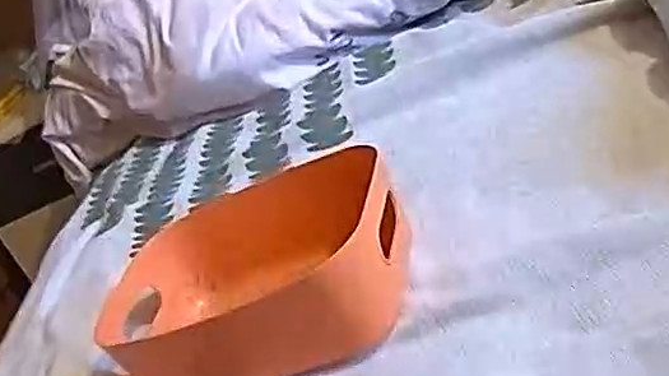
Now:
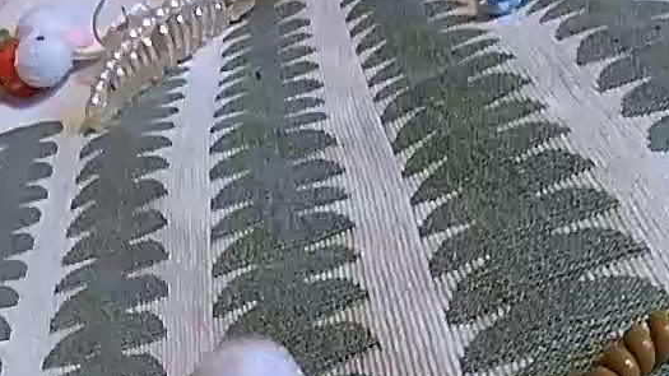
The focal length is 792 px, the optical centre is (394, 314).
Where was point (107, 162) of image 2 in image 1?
out of view
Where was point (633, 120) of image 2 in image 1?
out of view
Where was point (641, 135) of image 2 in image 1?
out of view
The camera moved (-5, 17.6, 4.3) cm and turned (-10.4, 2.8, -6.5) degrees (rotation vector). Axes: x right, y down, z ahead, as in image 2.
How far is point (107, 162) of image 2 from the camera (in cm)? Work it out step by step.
In image 1: out of view, so can't triangulate
Estimated depth ≈ 29.4 cm
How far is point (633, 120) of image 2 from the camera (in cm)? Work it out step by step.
In image 1: out of view, so can't triangulate
Estimated depth ≈ 19.7 cm
